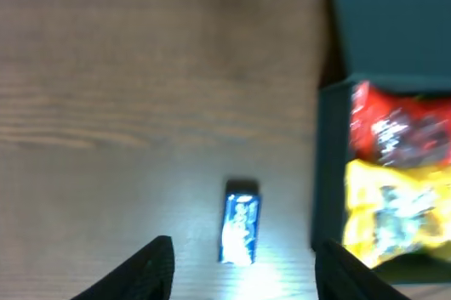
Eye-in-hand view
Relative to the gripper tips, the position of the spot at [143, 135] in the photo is higher.
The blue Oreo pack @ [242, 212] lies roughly 19.3 centimeters from the fingertips.
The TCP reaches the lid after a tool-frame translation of 15.0 centimeters to the right, 5.5 centimeters up and 18.5 centimeters forward.
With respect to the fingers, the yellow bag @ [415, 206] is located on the right.
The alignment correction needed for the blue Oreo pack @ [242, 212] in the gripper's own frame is 0.1 centimeters to the left and 10.8 centimeters down.
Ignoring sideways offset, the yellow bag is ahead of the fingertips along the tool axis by 12.8 centimeters.
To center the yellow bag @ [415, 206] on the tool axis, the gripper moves 15.5 centimeters to the right and 7.8 centimeters down.
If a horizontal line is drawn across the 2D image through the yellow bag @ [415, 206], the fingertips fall below it.
